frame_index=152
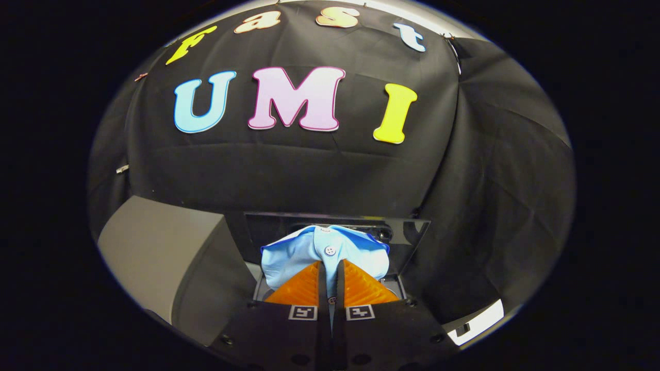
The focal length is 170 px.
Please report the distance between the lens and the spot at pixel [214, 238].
0.275 metres.
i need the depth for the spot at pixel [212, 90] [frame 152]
0.470 metres.
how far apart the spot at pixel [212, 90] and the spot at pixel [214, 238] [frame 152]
0.735 metres.
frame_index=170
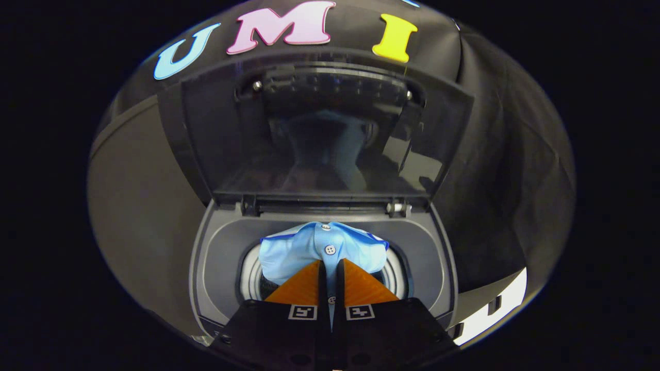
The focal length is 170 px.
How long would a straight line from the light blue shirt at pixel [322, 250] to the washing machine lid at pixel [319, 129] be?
0.152 metres.
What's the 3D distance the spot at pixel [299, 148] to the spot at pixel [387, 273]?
0.284 metres.
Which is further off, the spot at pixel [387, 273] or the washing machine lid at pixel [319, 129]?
The spot at pixel [387, 273].
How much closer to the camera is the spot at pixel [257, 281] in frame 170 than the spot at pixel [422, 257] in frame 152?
0.691 metres.
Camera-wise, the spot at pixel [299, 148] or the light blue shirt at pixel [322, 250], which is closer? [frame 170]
The light blue shirt at pixel [322, 250].
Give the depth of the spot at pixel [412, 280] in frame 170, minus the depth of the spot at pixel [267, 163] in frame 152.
-0.490 metres.
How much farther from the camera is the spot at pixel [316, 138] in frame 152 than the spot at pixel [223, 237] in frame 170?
0.491 metres.
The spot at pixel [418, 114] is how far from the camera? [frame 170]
0.170 metres.
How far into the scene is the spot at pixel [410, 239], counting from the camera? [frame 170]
0.258 metres.
